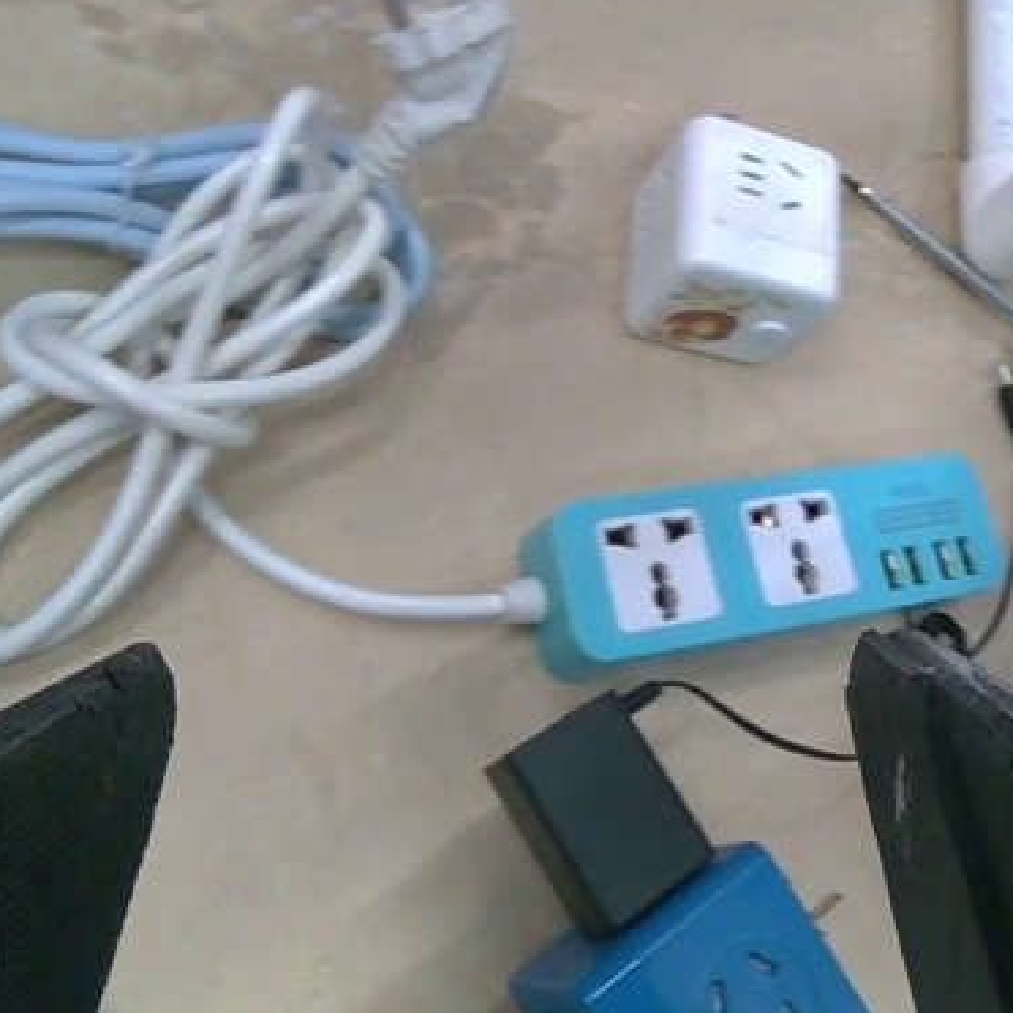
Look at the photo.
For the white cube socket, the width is 0.072 m.
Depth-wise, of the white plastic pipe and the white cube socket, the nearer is the white cube socket.
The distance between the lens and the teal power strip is 0.359 m.
